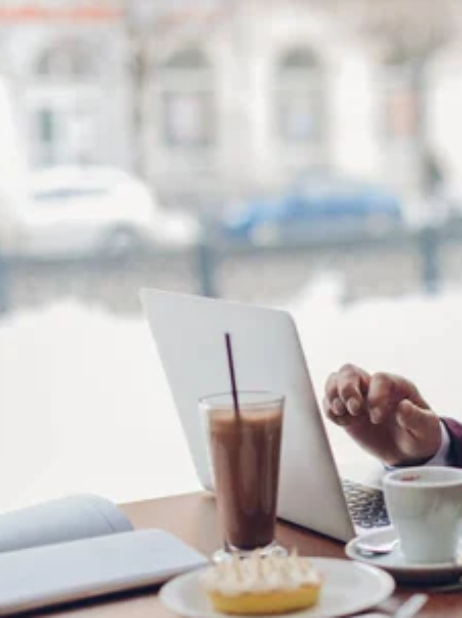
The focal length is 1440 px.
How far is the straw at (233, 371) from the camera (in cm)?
125.2
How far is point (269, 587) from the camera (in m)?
1.118
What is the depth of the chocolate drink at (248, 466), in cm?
127.5
